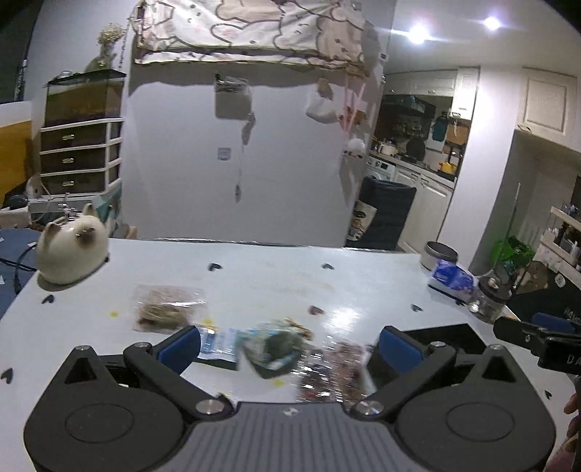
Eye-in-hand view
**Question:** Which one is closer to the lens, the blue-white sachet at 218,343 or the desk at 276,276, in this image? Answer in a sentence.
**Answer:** Comparing the blue-white sachet at 218,343 and the desk at 276,276, the smaller distance from the camera belongs to the blue-white sachet.

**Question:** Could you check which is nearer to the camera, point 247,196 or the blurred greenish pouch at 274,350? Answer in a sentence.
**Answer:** In the comparison between point 247,196 and the blurred greenish pouch at 274,350, the closer to the camera is the blurred greenish pouch at 274,350.

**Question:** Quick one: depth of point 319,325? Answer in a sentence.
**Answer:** Point 319,325 sits 46 centimeters from the camera.

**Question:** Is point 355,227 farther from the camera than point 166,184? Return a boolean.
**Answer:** True

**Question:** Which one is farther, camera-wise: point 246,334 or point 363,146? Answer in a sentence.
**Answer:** Seen from the camera, of point 246,334 and point 363,146 the further one is point 363,146.

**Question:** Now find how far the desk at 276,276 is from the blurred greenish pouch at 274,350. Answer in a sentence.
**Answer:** From the blurred greenish pouch at 274,350 to the desk at 276,276 it is 23 centimeters.

